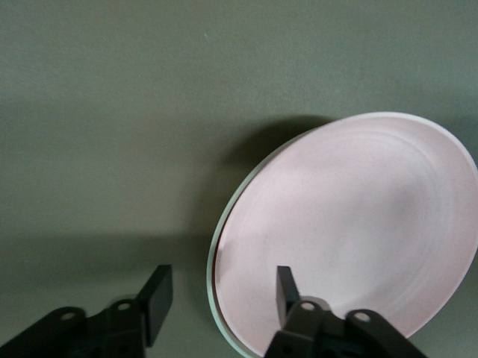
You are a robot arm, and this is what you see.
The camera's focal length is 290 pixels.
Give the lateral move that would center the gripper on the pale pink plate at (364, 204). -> Right by 4.0in
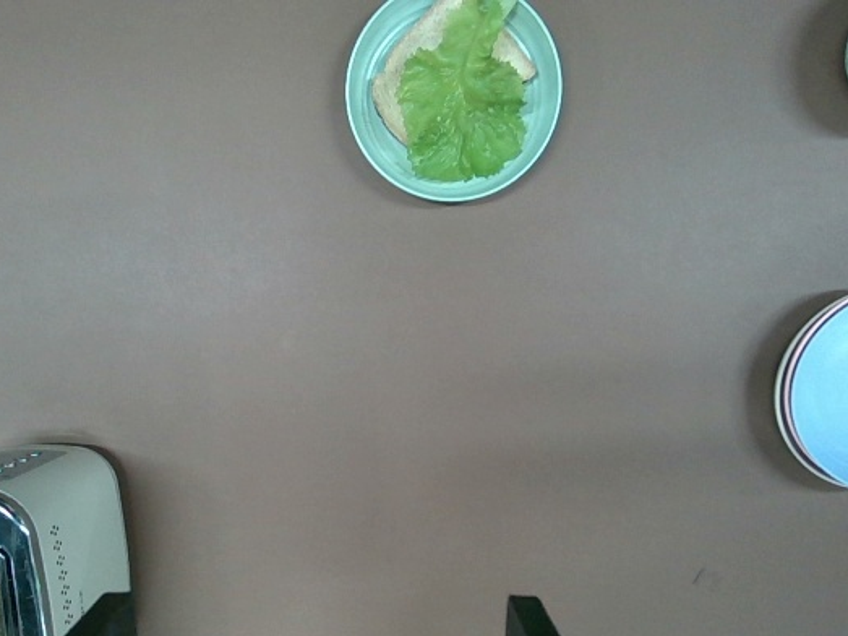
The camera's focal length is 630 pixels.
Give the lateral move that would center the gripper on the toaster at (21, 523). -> Left by 10.0in
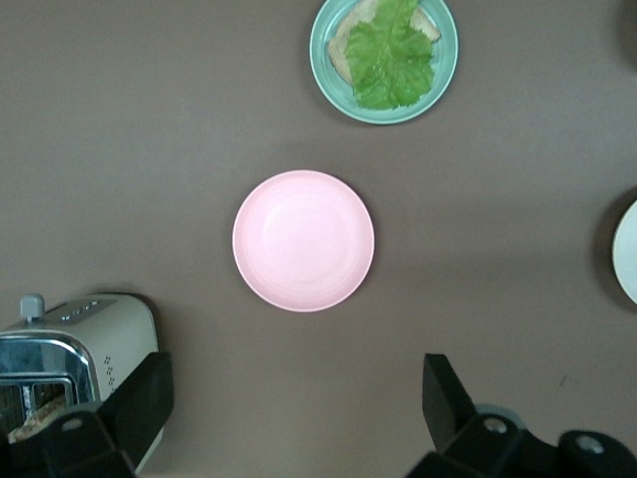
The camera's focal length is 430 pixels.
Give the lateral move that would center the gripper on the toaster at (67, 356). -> Left by 10.7in
